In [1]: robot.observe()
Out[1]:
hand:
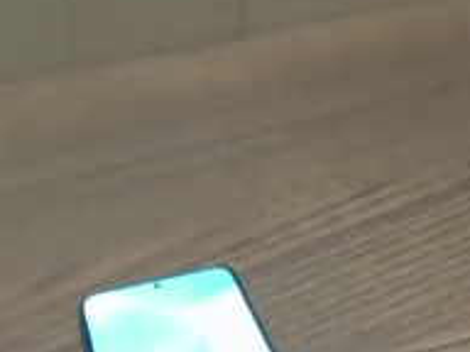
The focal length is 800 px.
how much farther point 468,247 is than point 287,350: 5.8 cm
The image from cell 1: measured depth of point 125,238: 42.6 cm
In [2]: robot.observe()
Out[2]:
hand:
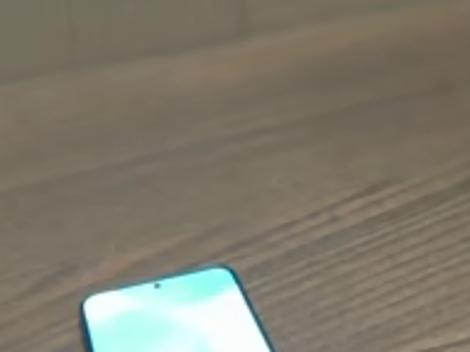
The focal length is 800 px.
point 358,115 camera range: 53.7 cm
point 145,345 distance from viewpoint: 34.3 cm
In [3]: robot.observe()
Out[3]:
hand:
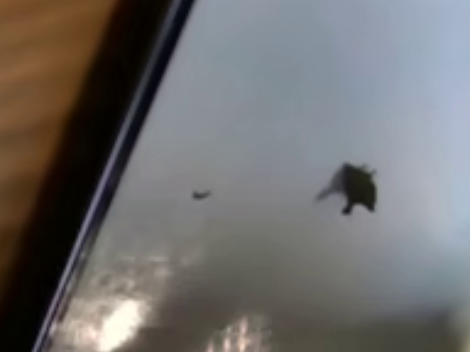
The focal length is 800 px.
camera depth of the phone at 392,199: 10.4 cm
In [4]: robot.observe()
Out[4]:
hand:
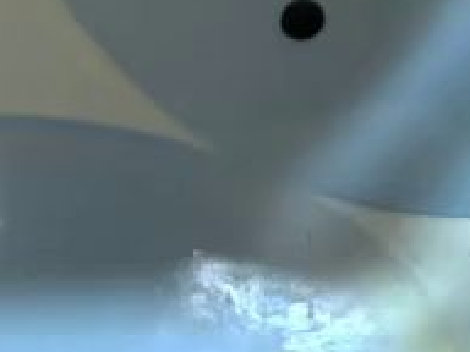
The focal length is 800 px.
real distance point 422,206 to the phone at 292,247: 1.2 cm
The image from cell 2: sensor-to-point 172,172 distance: 48.2 cm
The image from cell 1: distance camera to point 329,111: 54.6 cm
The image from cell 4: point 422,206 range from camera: 6.8 cm
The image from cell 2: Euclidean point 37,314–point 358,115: 26.1 cm
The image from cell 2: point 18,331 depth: 36.6 cm
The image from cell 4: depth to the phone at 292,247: 7.0 cm
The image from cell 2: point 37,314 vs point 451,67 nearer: point 37,314
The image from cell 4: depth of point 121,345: 7.6 cm
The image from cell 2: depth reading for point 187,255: 41.1 cm
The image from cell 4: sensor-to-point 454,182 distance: 6.7 cm
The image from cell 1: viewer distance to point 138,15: 63.3 cm
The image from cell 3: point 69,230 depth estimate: 9.0 cm
